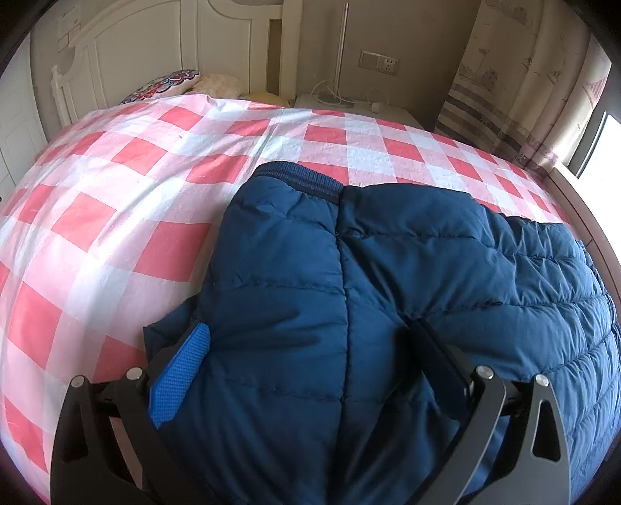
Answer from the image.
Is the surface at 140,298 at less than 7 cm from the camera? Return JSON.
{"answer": false}

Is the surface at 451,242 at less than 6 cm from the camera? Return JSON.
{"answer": false}

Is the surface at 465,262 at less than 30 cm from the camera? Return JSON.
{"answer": true}

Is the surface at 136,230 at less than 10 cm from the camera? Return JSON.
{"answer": false}

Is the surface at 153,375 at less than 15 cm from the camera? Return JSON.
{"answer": true}

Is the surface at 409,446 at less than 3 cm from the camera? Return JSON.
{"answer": false}

